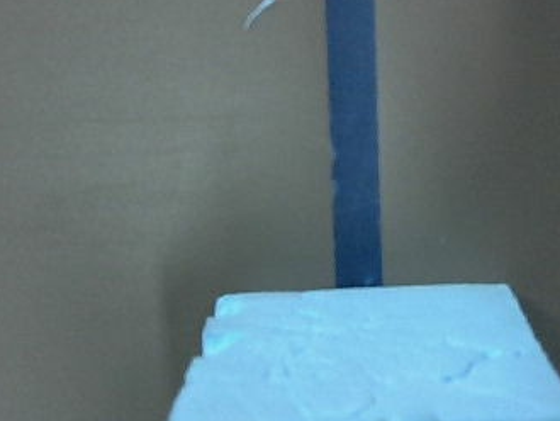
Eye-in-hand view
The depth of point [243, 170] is 6.4 inches.
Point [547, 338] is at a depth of 6.6 inches.
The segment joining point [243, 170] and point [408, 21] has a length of 1.8 inches.
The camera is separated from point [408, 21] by 6.0 inches.
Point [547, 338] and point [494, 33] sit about 2.6 inches from each other.
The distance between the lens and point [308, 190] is 6.4 inches.
